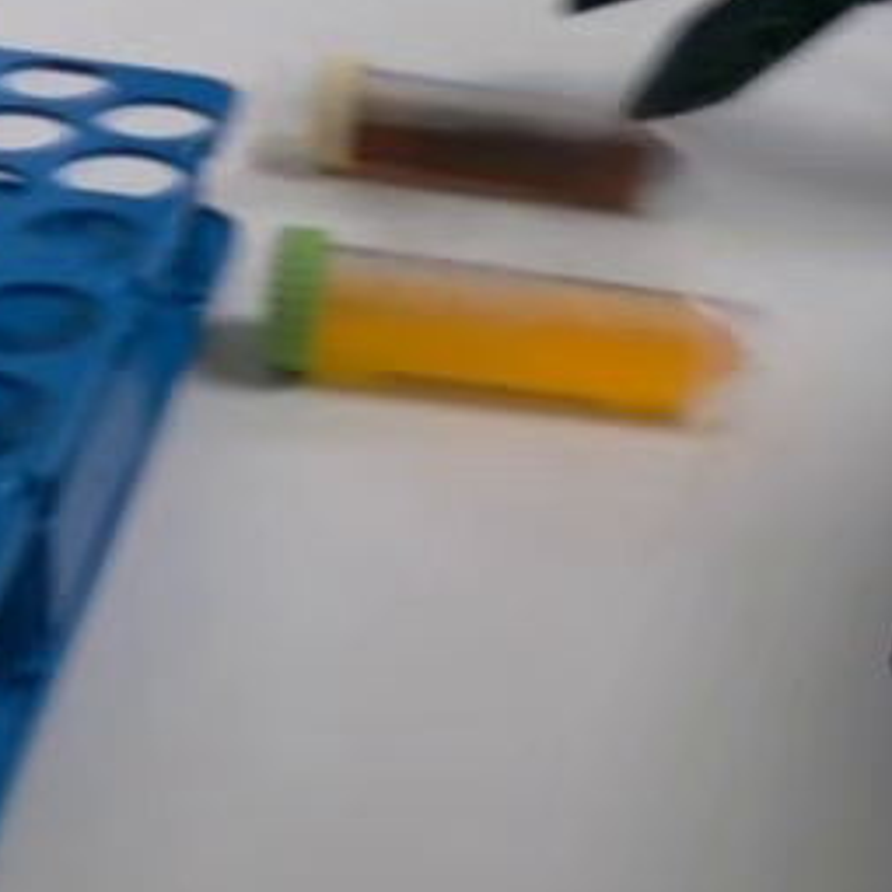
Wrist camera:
Input: How wide does the hand have to open to take the yellow test tube seen at (358,313)? No need to be exact.
Output: 3 cm, roughly.
Input: Tell me the actual length of the yellow test tube seen at (358,313). No need to be exact.
Output: Looks like 11 cm.
Input: Tell me the distance from the viewpoint to the yellow test tube seen at (358,313). No need to be exact.
Output: The camera is 32 cm from the yellow test tube seen at (358,313).
